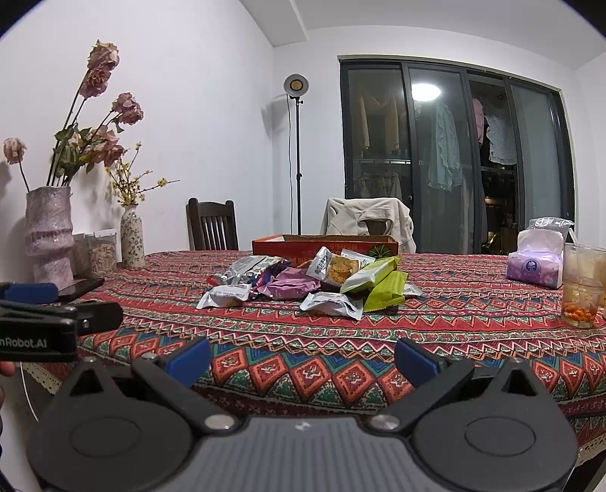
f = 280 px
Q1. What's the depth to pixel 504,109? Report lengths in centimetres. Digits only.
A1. 207.8

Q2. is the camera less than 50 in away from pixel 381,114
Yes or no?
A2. No.

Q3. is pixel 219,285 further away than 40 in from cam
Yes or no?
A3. No.

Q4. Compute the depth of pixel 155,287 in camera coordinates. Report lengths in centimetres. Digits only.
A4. 50.5

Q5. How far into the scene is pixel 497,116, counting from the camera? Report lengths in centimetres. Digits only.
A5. 222.5

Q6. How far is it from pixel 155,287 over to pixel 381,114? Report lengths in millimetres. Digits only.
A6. 2439

